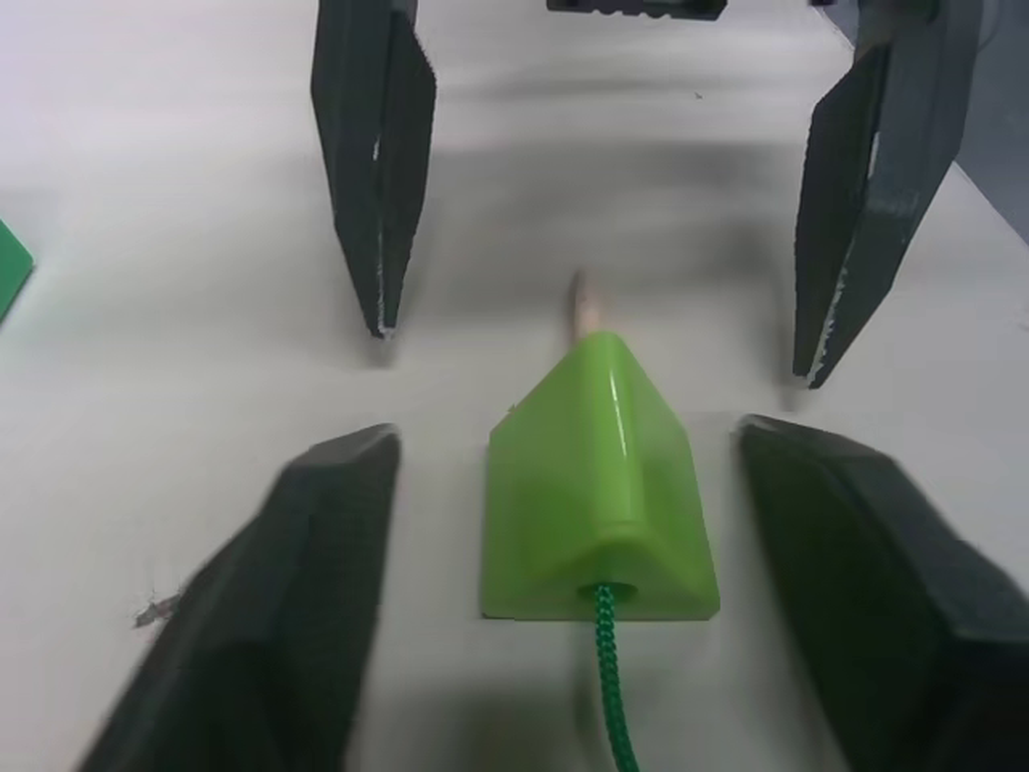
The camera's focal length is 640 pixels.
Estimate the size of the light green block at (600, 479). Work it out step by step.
True size: about 3.4 cm
Edges: (600, 333), (600, 583)
Size in the image = 583 - 333 = 250 px
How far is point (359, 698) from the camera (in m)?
0.08
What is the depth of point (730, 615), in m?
0.09
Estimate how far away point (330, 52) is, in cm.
9.9
